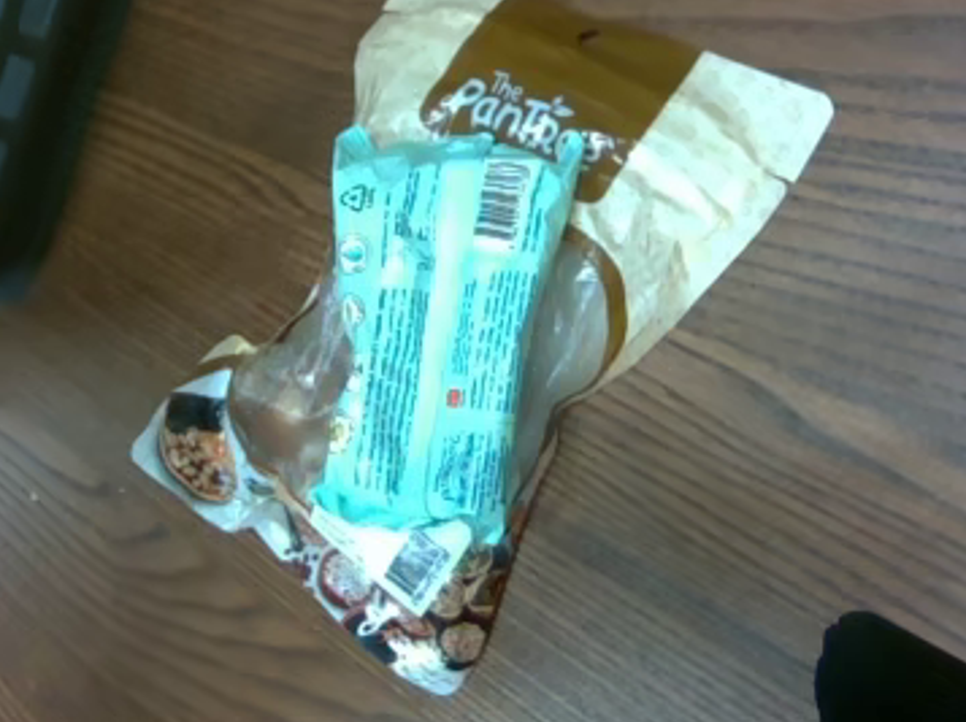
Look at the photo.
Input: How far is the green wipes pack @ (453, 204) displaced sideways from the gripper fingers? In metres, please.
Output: 0.014 metres right
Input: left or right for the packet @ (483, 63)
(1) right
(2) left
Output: 1
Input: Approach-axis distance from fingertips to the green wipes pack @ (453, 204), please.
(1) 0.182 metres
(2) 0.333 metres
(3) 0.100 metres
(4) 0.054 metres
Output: 1
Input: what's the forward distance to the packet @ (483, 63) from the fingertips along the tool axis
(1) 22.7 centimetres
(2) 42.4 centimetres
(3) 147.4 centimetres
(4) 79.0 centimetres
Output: 1
